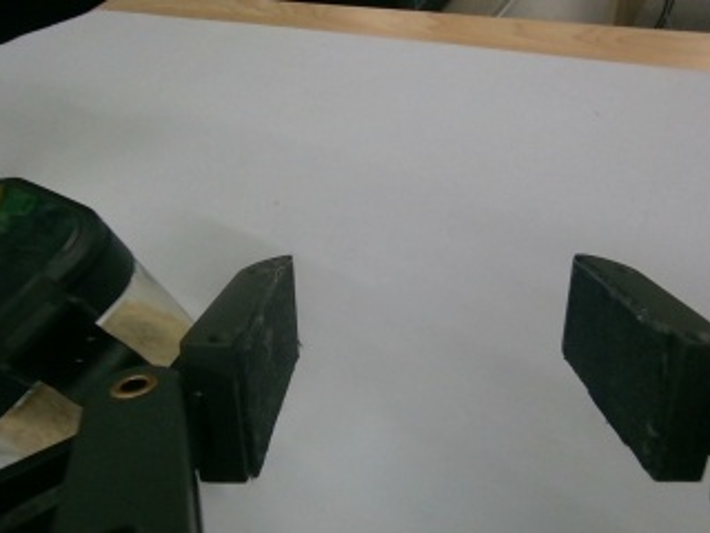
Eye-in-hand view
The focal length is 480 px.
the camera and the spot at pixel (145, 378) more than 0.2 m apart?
nope

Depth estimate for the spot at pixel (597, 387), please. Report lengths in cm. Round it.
9 cm

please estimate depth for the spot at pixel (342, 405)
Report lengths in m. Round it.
0.19 m

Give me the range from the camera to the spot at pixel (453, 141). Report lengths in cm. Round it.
27 cm

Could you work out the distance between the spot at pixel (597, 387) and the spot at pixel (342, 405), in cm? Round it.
12 cm

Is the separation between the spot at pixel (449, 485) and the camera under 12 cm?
nope

